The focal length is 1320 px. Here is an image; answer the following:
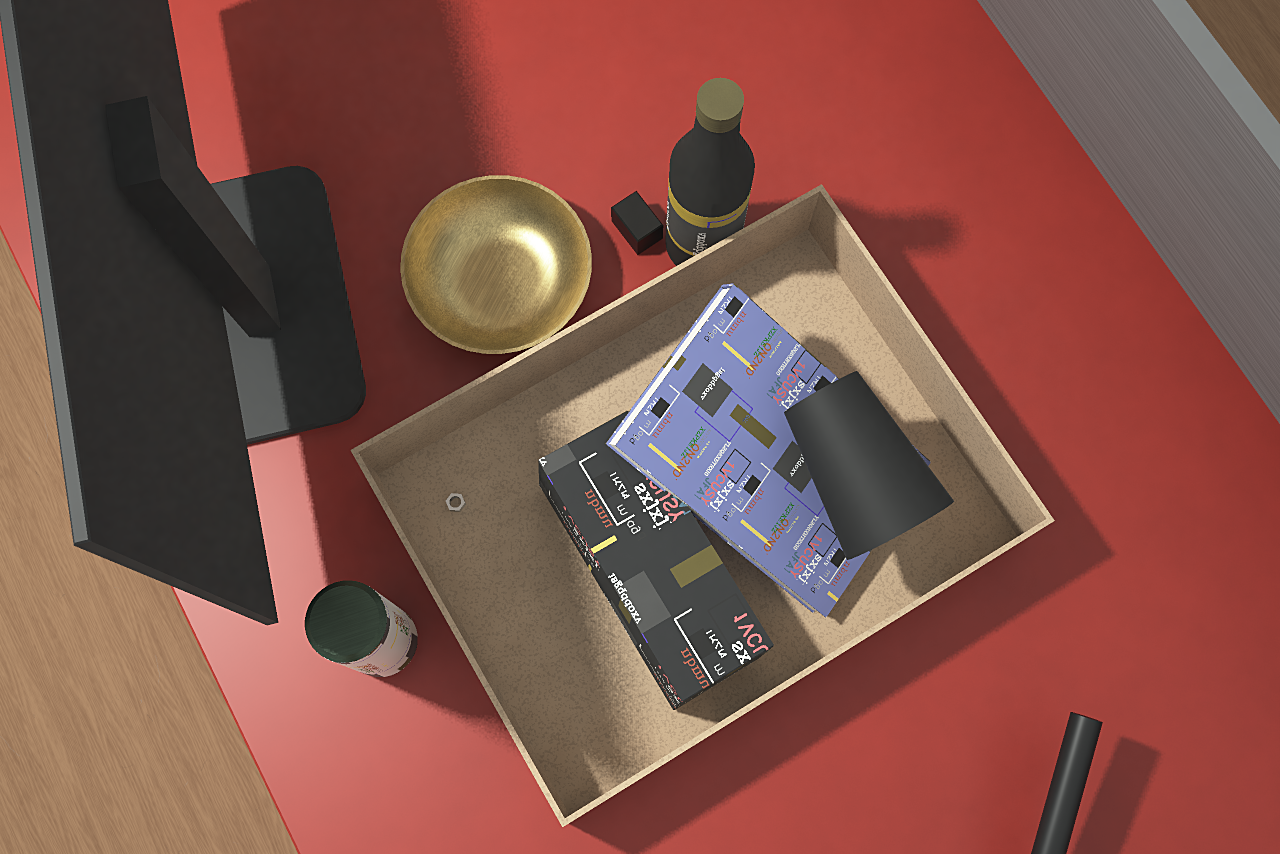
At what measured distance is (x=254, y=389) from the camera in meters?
1.019

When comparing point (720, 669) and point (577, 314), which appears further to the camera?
point (577, 314)

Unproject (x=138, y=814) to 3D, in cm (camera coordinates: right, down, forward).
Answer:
(-61.1, 47.2, 161.0)

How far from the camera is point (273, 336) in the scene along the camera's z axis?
1030mm

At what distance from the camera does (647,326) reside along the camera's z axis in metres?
1.041

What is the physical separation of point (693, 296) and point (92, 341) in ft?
1.645

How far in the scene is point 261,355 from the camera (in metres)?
1.026

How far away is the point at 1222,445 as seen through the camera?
102.0 centimetres

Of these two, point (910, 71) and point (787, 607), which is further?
point (910, 71)

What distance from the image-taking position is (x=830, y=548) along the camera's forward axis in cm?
96.3

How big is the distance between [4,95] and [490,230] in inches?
16.71

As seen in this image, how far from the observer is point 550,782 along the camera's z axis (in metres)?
0.943

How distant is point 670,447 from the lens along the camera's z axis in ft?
2.999

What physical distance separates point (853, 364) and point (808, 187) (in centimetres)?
15.5

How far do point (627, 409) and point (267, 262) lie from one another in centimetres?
30.9

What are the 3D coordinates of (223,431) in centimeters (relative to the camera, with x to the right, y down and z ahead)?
(-27.9, 0.3, 88.5)

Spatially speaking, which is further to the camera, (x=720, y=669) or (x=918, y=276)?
(x=918, y=276)
